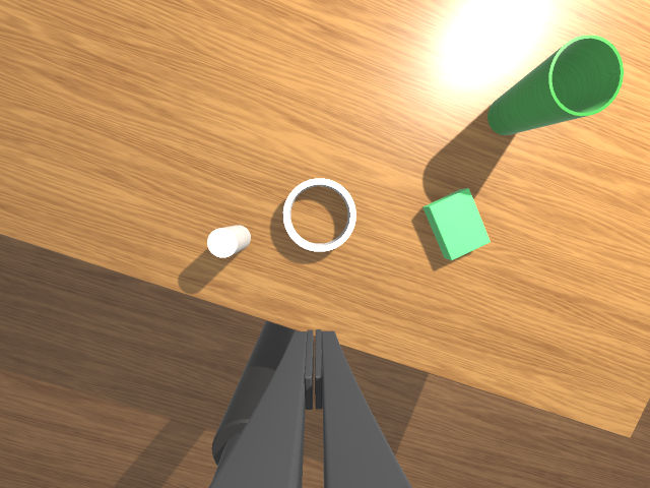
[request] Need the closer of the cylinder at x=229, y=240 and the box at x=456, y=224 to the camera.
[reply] the cylinder
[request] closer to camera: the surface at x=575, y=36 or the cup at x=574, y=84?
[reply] the cup at x=574, y=84
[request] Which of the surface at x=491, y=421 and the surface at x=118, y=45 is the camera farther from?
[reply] the surface at x=491, y=421
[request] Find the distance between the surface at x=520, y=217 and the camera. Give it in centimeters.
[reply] ~39.8 cm
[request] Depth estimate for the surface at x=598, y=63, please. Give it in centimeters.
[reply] ~28.3 cm
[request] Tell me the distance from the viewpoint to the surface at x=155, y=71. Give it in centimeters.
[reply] ~36.1 cm
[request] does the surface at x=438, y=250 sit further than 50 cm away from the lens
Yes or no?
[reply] no
